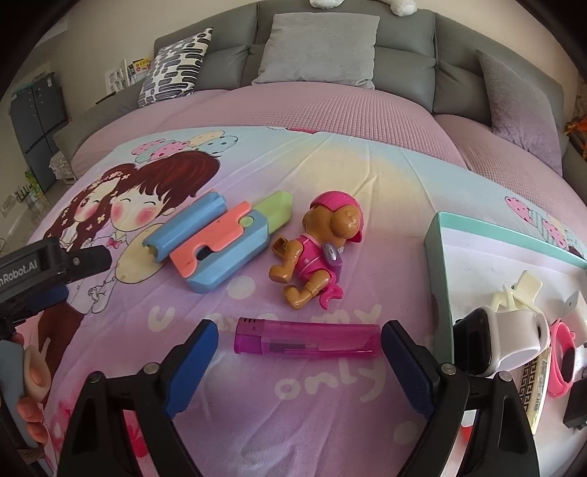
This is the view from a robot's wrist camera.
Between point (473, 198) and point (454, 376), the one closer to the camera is point (454, 376).
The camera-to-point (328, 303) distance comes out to 13.4 cm.
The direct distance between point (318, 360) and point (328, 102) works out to 48.4 cm.
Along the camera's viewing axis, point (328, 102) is 39.5 cm out.
